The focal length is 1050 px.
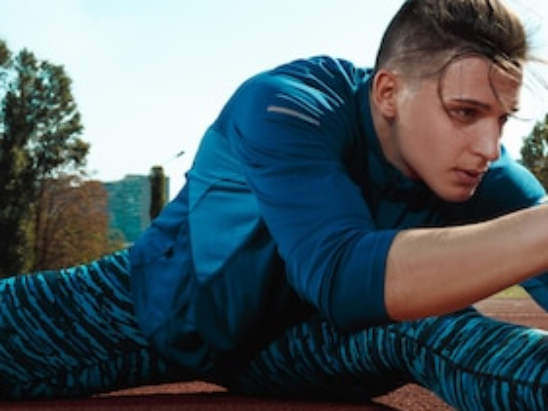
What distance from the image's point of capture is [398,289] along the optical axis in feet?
6.82

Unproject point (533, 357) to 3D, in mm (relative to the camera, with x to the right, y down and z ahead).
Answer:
(662, 389, 2643)

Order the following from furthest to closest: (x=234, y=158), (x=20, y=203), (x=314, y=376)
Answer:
1. (x=20, y=203)
2. (x=314, y=376)
3. (x=234, y=158)

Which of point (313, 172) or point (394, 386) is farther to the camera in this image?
point (394, 386)

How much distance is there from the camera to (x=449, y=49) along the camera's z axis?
7.79ft

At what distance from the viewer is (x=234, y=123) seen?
262cm

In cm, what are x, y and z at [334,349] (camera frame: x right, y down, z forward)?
(19, 44, 324)

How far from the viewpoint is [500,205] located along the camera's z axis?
3014mm

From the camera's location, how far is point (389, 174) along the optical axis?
2.74 m

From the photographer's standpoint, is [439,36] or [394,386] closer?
[439,36]

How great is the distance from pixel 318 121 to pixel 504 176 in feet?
2.47

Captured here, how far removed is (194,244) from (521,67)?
1.04 metres

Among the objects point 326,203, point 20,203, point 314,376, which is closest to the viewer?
point 326,203

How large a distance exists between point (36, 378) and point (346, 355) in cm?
116

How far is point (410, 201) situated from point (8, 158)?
44.0m

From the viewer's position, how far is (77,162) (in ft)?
154

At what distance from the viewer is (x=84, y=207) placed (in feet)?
159

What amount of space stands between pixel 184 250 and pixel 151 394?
1.22 meters

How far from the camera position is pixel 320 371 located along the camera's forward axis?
3.38 m

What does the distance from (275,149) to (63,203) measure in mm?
46409

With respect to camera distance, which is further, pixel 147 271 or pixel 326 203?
pixel 147 271

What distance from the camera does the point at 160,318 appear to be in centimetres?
319

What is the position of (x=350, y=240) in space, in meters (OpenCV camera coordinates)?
(0.16, 0.07, 2.18)
